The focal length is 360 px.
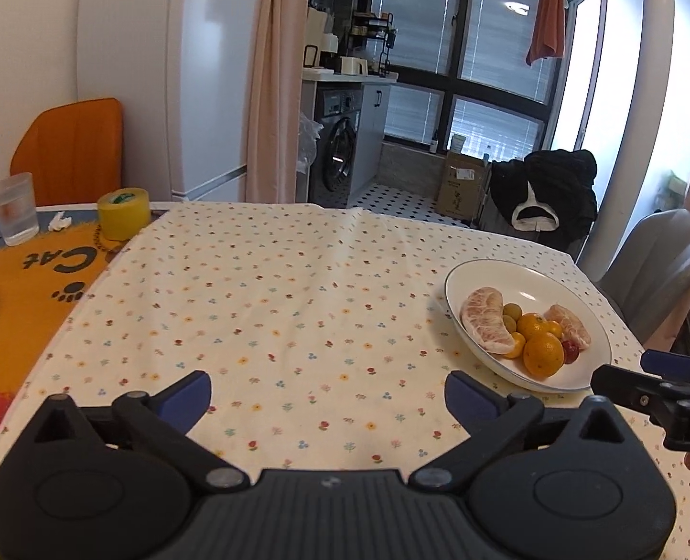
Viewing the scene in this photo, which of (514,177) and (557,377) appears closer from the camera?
(557,377)

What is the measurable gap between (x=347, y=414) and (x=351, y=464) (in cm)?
4.4

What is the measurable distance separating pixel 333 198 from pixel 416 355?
72.17 inches

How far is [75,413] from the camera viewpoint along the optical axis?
6.7 centimetres

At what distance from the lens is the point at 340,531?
0.147 feet

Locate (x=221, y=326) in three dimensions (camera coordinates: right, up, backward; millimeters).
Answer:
(-115, -44, -319)

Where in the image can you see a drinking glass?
(14, 208)

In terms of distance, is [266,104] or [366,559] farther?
[266,104]

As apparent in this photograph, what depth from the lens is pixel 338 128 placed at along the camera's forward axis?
1783 mm

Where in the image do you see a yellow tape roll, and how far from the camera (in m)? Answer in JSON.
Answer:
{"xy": [123, 213], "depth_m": 0.411}

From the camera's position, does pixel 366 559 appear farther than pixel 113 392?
No

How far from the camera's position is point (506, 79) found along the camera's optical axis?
86.85 inches

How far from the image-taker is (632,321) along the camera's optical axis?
840mm

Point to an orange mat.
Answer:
(23, 295)

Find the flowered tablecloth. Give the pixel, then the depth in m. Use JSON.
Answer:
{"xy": [262, 305], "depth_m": 0.353}

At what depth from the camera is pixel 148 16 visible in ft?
2.149

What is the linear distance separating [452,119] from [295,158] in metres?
1.817

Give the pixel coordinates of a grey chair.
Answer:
[658,257]

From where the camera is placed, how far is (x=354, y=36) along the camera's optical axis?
235.7 cm

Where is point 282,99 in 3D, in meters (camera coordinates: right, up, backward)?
(-0.216, 0.646, -1.142)

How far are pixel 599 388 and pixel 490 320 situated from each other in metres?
0.184

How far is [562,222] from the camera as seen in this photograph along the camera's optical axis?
1.095 metres
